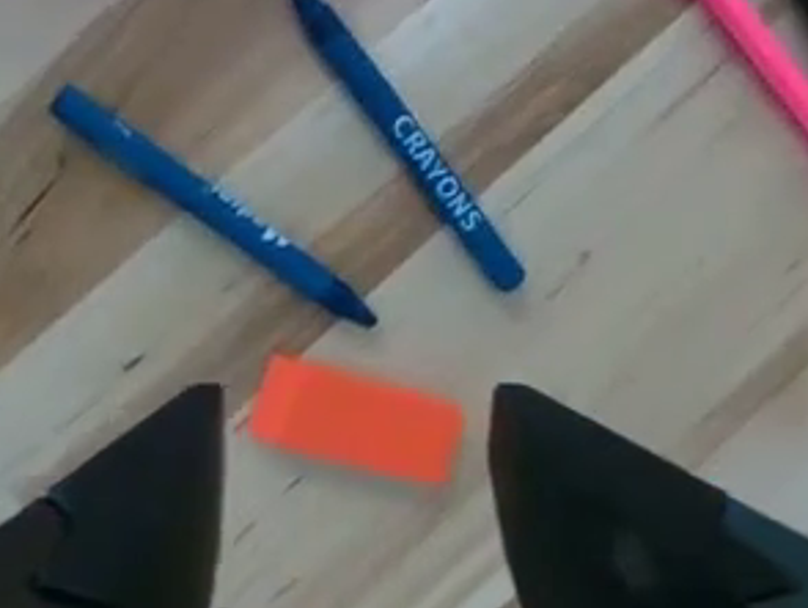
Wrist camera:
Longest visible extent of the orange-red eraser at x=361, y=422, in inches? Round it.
2 in
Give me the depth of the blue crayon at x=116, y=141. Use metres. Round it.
0.20 m
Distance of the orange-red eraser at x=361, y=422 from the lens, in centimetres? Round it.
22 cm
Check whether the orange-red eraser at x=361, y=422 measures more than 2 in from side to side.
nope
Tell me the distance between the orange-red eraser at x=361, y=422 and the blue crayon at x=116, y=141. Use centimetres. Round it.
9 cm
